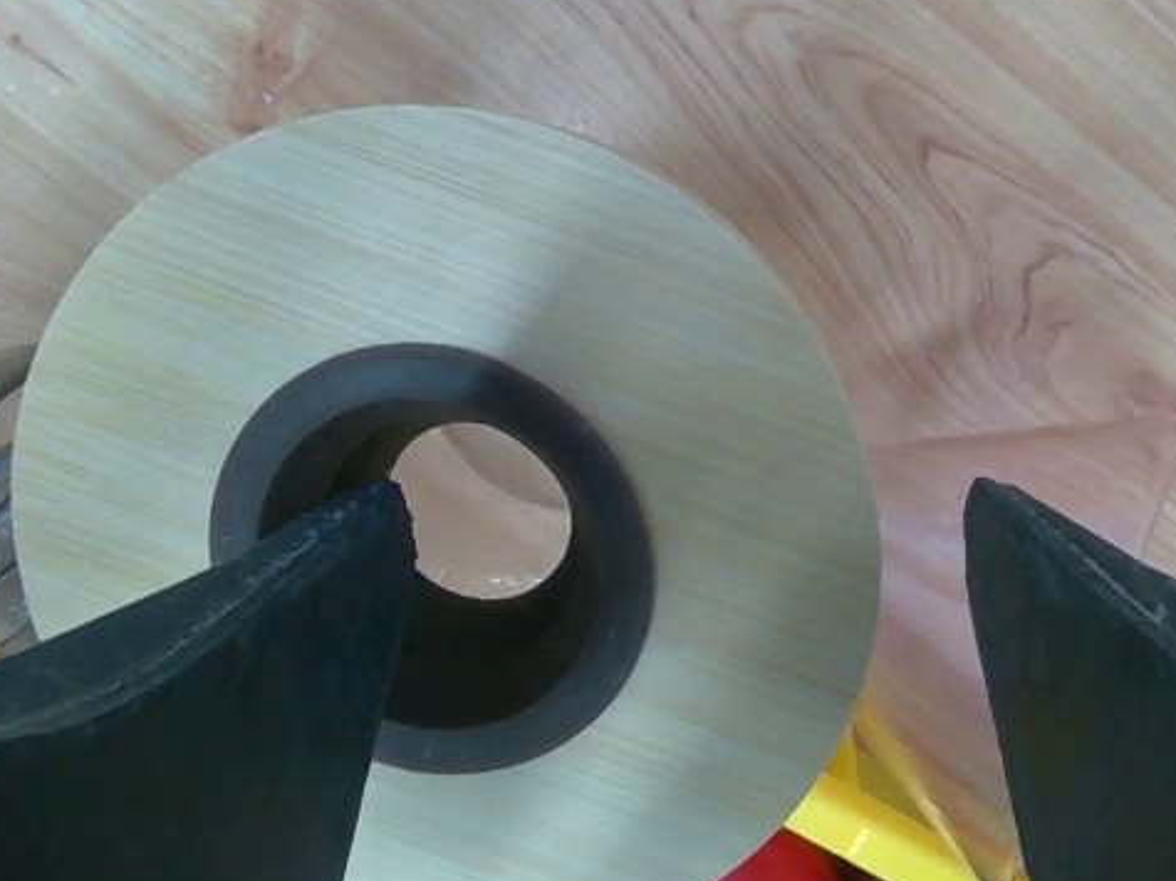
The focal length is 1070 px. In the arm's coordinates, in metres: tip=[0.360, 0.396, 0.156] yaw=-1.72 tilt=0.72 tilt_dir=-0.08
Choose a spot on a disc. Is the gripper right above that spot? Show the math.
Disc: pixel (402, 270)
Where the gripper would land: (645, 503)
Error right in the picture ≈ -0.029 m
Error up in the picture ≈ 0.033 m
Picture right, in the arm's axes = (cos(yaw), sin(yaw)) = (cos(-1.72), sin(-1.72)) = (-0.149, -0.989)
Picture up, in the arm's axes = (-sin(yaw), cos(yaw)) = (0.989, -0.149)
Move = error right * picture right + error up * picture up = -0.029 * (-0.149, -0.989) + 0.033 * (0.989, -0.149) = (0.037, 0.024) m
Target = tip + move = (0.360, 0.396) + (0.037, 0.024) = (0.397, 0.420) m
Distance to move = sqrt(0.037^2 + 0.024^2) = 0.044 m
Lined up (within 0.02 m)? 0.044 >= 0.02, so no
